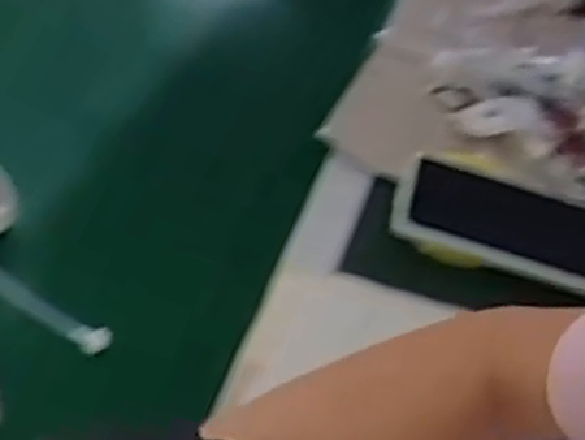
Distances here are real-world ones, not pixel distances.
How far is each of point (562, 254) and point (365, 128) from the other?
0.176 metres

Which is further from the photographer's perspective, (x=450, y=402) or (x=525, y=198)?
(x=525, y=198)

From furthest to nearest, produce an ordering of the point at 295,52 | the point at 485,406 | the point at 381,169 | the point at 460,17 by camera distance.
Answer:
the point at 295,52 → the point at 460,17 → the point at 381,169 → the point at 485,406

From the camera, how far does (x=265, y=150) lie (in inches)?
75.92

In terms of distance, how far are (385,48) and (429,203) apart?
0.198 meters

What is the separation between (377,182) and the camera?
2.395ft

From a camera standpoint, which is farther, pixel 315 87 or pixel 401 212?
pixel 315 87

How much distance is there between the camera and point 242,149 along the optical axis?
193.8cm

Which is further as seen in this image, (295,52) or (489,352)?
(295,52)

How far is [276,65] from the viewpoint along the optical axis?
5.815 feet

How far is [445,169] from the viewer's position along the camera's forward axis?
0.706 m

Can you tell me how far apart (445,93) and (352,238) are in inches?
6.55

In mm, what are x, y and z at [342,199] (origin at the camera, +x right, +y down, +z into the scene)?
(36, -15, 722)

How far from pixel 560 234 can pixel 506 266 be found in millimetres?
52

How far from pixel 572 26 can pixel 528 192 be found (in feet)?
0.823

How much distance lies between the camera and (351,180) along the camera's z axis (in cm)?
73.3

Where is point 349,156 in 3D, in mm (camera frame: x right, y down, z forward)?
(42, -48, 747)

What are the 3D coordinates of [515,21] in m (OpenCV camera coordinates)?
(0.197, -0.176, 0.887)

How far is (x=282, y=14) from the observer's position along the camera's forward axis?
1638 millimetres

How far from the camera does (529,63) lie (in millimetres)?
776

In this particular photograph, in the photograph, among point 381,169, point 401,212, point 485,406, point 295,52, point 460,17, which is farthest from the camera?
point 295,52

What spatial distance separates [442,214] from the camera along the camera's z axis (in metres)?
0.677

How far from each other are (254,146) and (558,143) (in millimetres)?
1212
